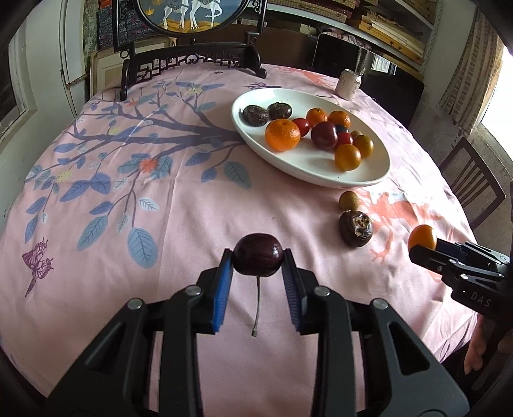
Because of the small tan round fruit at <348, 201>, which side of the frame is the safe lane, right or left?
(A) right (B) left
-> B
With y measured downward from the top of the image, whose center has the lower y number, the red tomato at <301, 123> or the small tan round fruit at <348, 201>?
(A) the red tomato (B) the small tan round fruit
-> A
